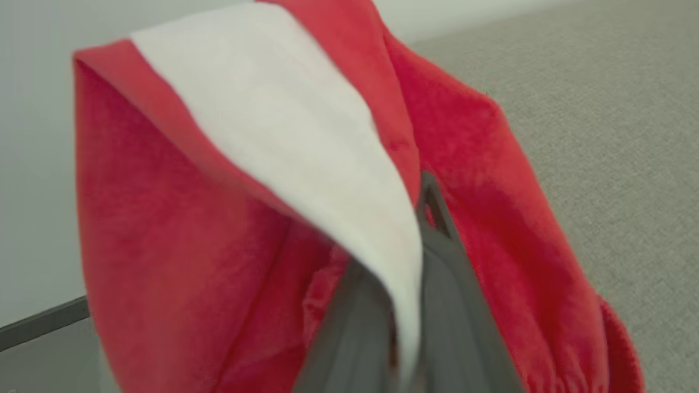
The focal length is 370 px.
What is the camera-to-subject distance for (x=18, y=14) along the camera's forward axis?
0.25 m

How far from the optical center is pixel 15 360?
1.532 feet

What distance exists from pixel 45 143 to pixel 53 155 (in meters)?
0.02

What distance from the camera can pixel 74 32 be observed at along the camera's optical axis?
27.3cm

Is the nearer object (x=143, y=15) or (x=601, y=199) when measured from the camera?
(x=601, y=199)

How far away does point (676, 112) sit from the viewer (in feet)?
0.62

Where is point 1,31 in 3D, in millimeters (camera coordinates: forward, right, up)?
(257, -234, 111)

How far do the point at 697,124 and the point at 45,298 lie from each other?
2.328ft

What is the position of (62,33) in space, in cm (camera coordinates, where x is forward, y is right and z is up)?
(27.1, -20.3, 11.5)

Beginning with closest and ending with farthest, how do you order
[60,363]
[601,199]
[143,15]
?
[601,199], [143,15], [60,363]

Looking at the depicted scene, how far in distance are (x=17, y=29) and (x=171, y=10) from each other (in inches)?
3.89

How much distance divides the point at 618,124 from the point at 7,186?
0.50m

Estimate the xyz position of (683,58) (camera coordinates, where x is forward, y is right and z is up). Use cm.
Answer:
(22.2, 22.7, 9.3)

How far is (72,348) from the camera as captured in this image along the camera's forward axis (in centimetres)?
47.5

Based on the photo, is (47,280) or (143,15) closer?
(143,15)

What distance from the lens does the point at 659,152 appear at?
0.576 feet

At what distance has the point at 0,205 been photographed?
1.274 feet

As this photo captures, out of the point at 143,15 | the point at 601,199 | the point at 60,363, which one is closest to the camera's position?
the point at 601,199

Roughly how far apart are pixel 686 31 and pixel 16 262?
2.312 ft

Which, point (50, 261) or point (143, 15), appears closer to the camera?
point (143, 15)

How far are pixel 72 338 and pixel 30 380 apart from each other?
55mm

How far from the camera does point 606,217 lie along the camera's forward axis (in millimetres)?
165

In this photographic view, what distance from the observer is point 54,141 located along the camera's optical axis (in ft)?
1.14
